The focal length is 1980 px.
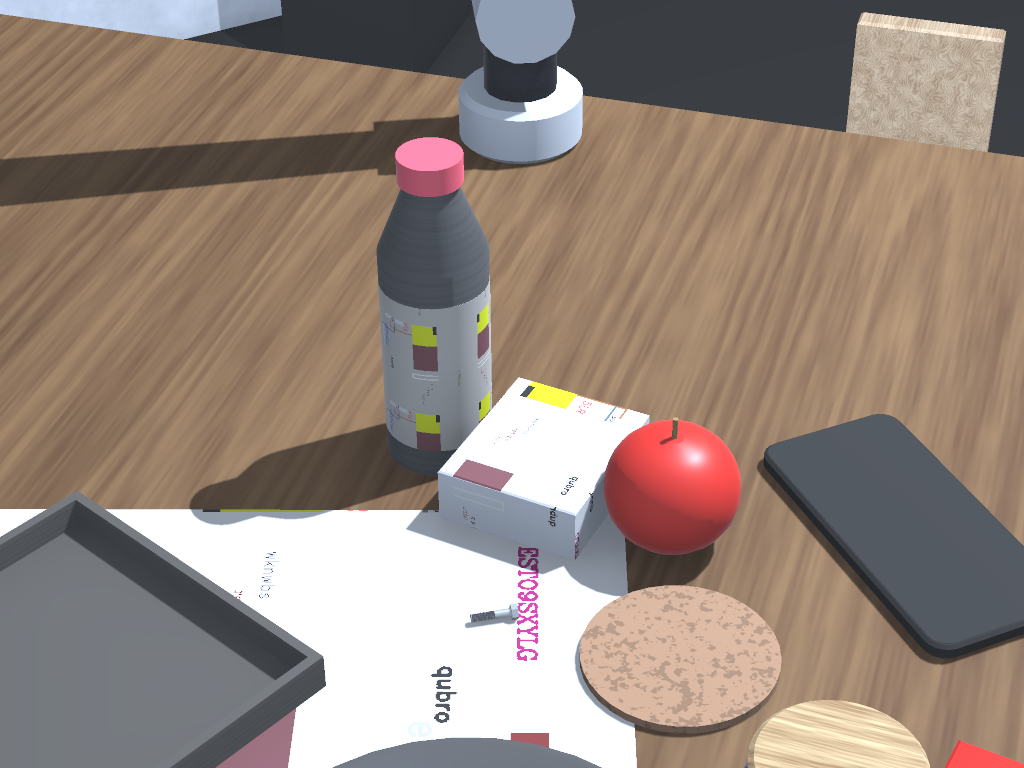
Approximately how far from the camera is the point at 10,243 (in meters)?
1.119

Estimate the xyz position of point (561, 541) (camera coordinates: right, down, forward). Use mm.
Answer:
(22, 71, 893)

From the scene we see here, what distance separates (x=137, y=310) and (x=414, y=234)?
0.245 m

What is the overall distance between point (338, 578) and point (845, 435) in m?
0.256

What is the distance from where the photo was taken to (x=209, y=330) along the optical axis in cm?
104.8

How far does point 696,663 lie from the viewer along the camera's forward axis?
838 millimetres

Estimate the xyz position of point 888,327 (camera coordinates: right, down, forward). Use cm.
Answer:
(19.8, -3.0, 104.6)

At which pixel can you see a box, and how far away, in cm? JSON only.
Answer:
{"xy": [536, 468], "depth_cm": 90.7}

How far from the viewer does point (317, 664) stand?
0.824 m

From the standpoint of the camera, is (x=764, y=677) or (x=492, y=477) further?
(x=492, y=477)

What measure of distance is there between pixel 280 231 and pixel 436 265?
0.878 ft

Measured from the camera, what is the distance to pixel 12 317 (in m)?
1.059

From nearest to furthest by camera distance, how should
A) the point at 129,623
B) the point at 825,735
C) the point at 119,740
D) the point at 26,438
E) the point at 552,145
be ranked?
the point at 825,735
the point at 119,740
the point at 129,623
the point at 26,438
the point at 552,145

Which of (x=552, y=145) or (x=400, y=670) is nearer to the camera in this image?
(x=400, y=670)

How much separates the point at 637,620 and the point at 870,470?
0.151 meters

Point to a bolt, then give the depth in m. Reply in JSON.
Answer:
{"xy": [496, 614], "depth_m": 0.863}

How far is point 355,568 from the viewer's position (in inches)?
35.22

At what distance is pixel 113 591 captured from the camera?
879mm

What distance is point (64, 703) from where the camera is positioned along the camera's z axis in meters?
0.823
